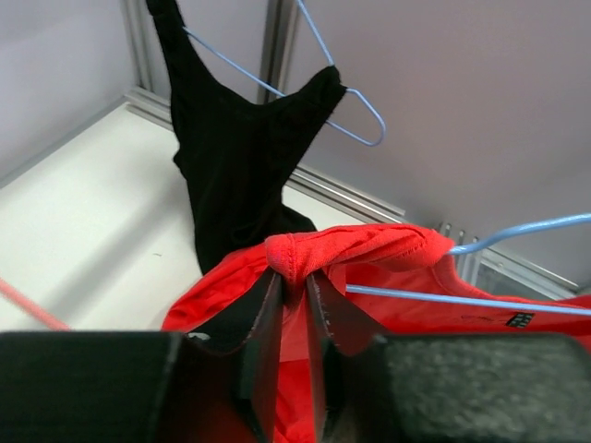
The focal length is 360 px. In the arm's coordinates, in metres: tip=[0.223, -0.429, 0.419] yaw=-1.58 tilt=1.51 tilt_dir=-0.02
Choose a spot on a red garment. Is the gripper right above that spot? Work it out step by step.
Red garment: pixel (403, 257)
Where the gripper would land: (293, 268)
Gap right in the picture ≈ 0.048 m
Gap up in the picture ≈ 0.008 m
Picture right, in the arm's axes = (cos(yaw), sin(yaw)) = (cos(-1.58), sin(-1.58)) = (-0.009, -1.000)
Picture up, in the arm's axes = (-sin(yaw), cos(yaw)) = (1.000, -0.009)
Move = gap right × picture right + gap up × picture up = 0.048 × (-0.009, -1.000) + 0.008 × (1.000, -0.009) = (0.008, -0.048) m
New position = tip + move = (0.223, -0.429) + (0.008, -0.048) = (0.231, -0.477) m
Length of the move = √(0.008² + (-0.048)²) = 0.049 m
Lined up (within 0.02 m)? 0.049 ≥ 0.02, so no
